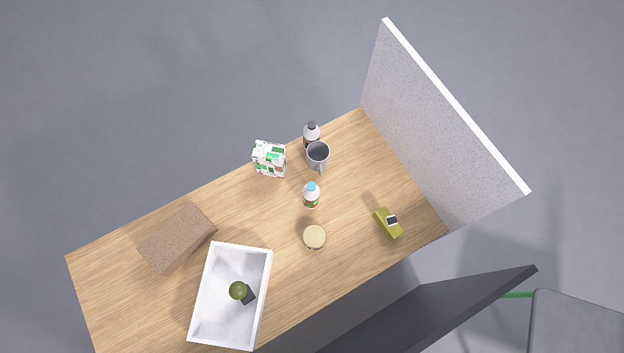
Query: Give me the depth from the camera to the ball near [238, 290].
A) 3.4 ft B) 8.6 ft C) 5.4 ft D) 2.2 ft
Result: A
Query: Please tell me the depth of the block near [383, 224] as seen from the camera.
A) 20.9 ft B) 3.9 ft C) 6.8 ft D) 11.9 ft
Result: B
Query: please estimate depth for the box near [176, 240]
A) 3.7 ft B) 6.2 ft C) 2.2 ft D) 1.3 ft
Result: A
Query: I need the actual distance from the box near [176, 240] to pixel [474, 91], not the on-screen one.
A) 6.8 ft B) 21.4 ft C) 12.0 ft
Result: A
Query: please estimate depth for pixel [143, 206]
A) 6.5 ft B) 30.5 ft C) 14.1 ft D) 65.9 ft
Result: A
